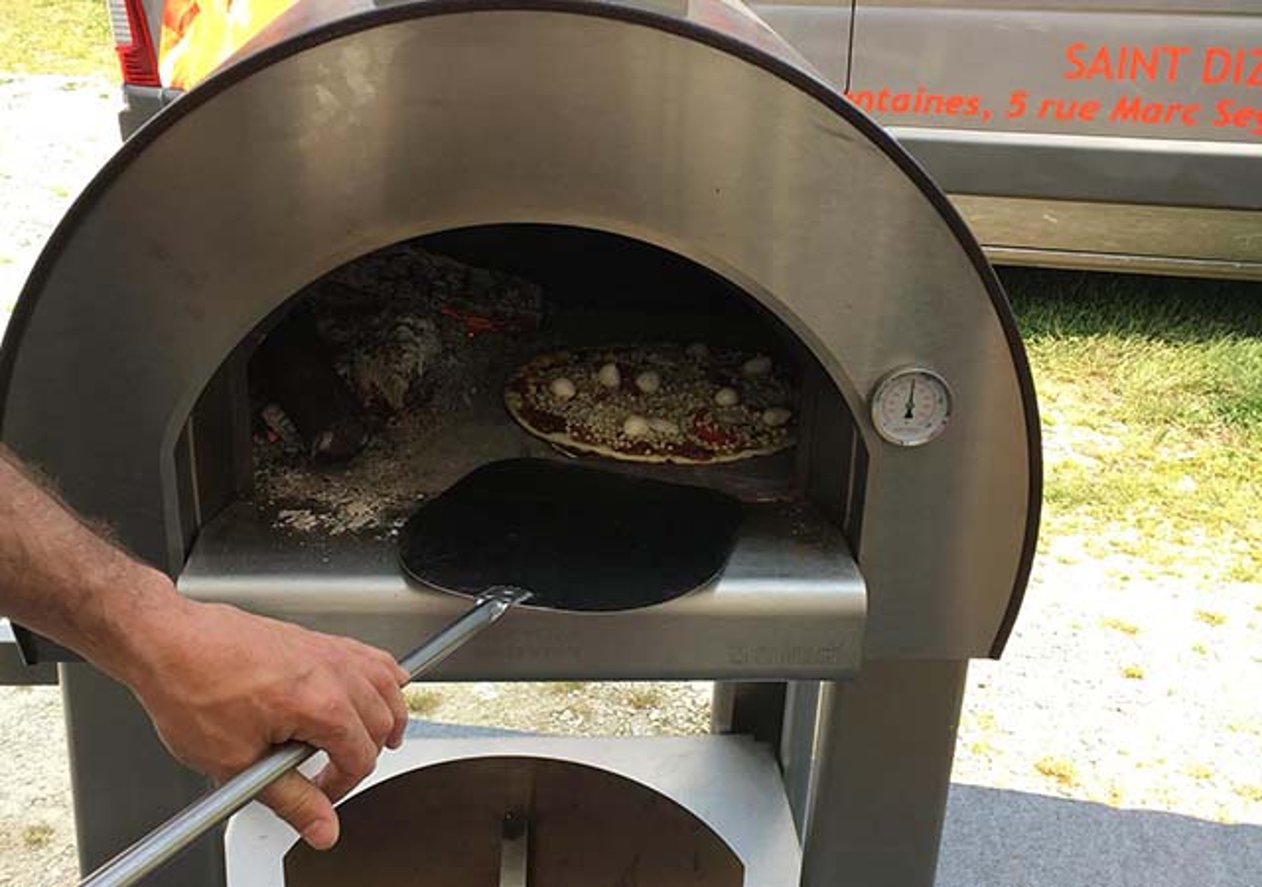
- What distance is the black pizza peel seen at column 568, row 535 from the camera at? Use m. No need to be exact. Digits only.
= 1.9
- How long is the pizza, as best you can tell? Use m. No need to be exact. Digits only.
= 0.3
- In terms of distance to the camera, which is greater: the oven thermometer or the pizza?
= pizza
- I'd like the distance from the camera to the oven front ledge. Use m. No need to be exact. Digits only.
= 1.8
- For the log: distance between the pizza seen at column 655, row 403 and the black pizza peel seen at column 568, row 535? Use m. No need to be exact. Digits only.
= 0.3
